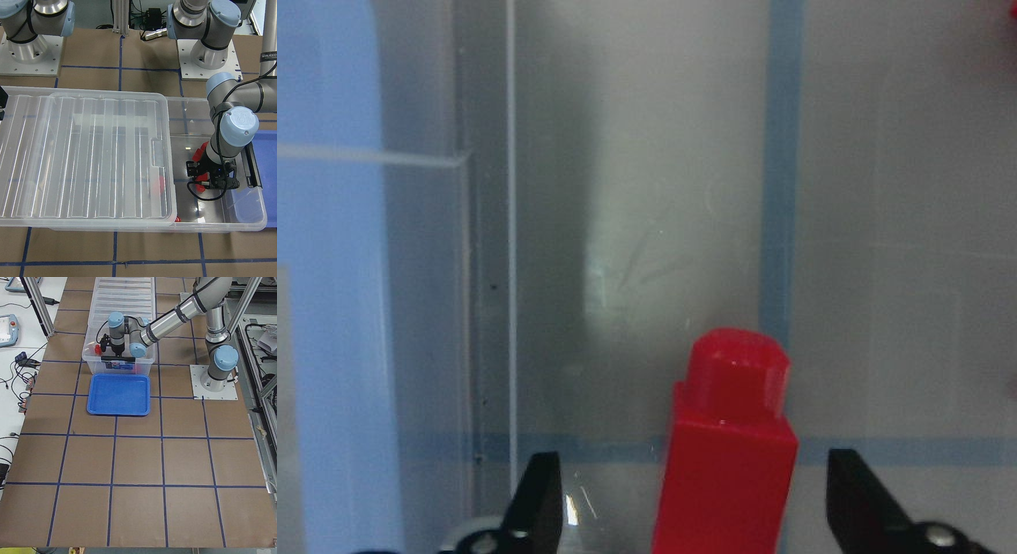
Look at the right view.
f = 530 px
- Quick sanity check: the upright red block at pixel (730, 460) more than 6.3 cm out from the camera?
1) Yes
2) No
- 1)
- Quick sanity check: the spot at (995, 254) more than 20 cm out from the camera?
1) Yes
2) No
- 2)
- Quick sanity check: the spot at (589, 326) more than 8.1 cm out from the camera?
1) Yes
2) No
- 1)
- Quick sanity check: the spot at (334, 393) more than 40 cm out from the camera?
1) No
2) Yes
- 1)
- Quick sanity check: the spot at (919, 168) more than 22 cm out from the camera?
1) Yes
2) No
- 2)
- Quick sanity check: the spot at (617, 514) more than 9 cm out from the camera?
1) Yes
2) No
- 1)
